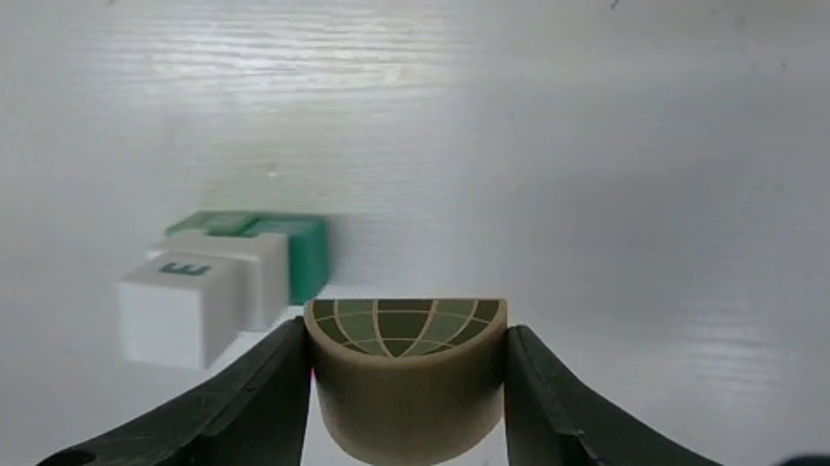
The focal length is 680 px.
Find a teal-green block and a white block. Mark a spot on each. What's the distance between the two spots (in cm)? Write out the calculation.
Teal-green block: pixel (308, 232), depth ≈ 27.6 cm
White block: pixel (178, 302), depth ≈ 21.5 cm
Offset in the image plane ≈ 3.9 cm
Depth offset = 27.6 - 21.5 = 6.1 cm
Total distance = √(offset in the image plane² + depth offset²) = √(3.9² + 6.1²) = 7.2 cm
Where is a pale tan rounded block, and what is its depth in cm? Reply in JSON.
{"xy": [401, 413], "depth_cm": 13.2}
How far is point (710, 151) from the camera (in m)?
0.267
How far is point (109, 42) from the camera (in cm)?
28.4
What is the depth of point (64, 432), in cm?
34.8
